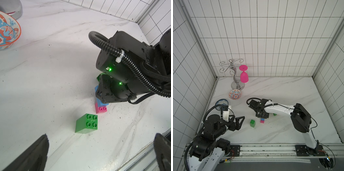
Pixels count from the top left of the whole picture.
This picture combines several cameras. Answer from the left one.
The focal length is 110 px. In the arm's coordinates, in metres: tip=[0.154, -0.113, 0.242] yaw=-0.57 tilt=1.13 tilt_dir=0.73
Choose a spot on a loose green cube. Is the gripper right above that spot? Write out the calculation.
Loose green cube: at (86, 123)
Where the gripper would land: (50, 148)
Offset right in the picture ≈ 0.057 m
Offset up in the picture ≈ 0.045 m
Picture right, in the arm's axes = (cos(yaw), sin(yaw)) = (cos(-0.57), sin(-0.57)) = (0.842, -0.540)
Picture up, in the arm's axes = (-sin(yaw), cos(yaw)) = (0.540, 0.842)
Move = offset right × picture right + offset up × picture up = 0.057 × (0.842, -0.540) + 0.045 × (0.540, 0.842) = (0.072, 0.007) m
Target = tip + move = (0.154, -0.113) + (0.072, 0.007) = (0.226, -0.106) m
Distance to move = √(0.072² + 0.007²) = 0.072 m
Lined up (within 0.02 m)? 0.072 ≥ 0.02, so no
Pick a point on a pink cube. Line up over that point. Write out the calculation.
Pink cube: at (100, 109)
Where the gripper would land: (50, 148)
Offset right in the picture ≈ 0.127 m
Offset up in the picture ≈ 0.102 m
Picture right, in the arm's axes = (cos(yaw), sin(yaw)) = (cos(-0.57), sin(-0.57)) = (0.842, -0.540)
Picture up, in the arm's axes = (-sin(yaw), cos(yaw)) = (0.540, 0.842)
Move = offset right × picture right + offset up × picture up = 0.127 × (0.842, -0.540) + 0.102 × (0.540, 0.842) = (0.162, 0.017) m
Target = tip + move = (0.154, -0.113) + (0.162, 0.017) = (0.316, -0.096) m
Distance to move = √(0.162² + 0.017²) = 0.163 m
Lined up before moving (within 0.02 m)? 0.163 ≥ 0.02, so no
